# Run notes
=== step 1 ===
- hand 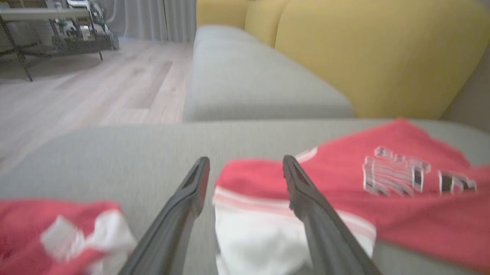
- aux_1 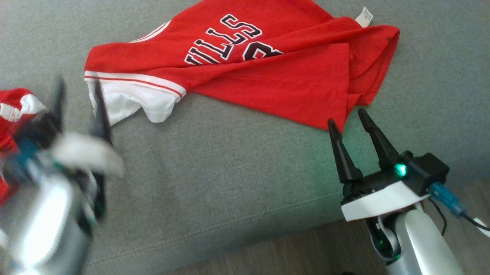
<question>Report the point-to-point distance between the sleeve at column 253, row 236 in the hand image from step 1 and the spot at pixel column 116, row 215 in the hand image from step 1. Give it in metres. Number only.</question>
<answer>0.114</answer>
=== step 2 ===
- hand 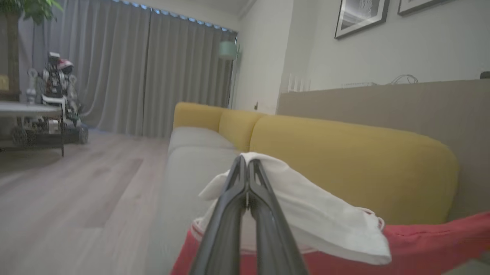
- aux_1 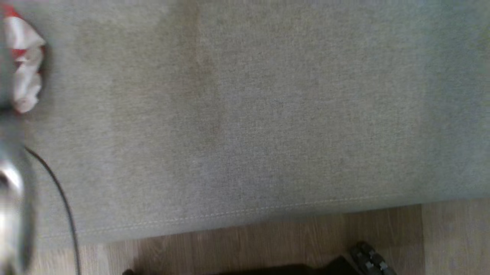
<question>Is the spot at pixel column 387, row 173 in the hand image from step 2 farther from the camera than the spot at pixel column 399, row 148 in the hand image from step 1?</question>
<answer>yes</answer>
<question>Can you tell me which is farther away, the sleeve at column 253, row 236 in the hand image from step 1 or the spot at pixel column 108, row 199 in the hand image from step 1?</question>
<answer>spot at pixel column 108, row 199 in the hand image from step 1</answer>
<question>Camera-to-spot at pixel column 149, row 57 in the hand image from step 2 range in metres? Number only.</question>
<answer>2.955</answer>
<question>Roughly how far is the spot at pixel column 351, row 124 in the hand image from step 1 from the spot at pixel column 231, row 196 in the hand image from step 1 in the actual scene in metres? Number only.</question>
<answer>0.318</answer>
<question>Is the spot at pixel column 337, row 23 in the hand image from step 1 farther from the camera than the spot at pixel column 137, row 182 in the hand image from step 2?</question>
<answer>no</answer>
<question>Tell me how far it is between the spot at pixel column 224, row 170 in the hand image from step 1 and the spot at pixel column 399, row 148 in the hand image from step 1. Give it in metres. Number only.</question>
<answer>0.256</answer>
